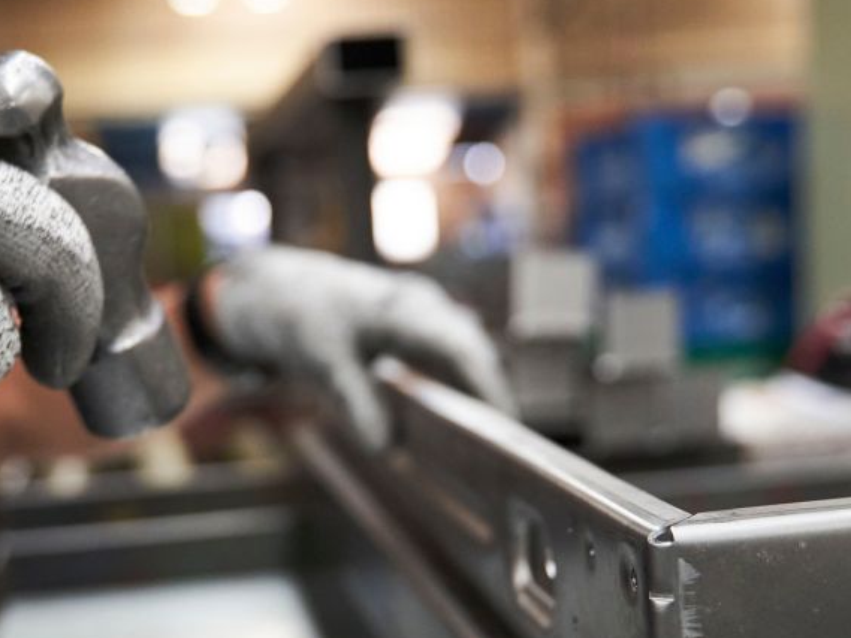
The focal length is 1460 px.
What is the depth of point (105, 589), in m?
1.018
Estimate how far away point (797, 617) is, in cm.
48.9
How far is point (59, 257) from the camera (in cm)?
58.1
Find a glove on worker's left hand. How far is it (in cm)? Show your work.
Position in the image: (349, 326)
Endpoints: (216, 293), (501, 369)
Size in the image = sqrt((501 - 216)^2 + (369 - 293)^2) = 295 px
True size ≈ 18.4 cm
Depth = focal length * true size / size in the image = 1460 * 18.4 / 295 = 91.1 cm
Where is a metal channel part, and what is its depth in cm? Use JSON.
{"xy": [688, 608], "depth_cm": 48.3}
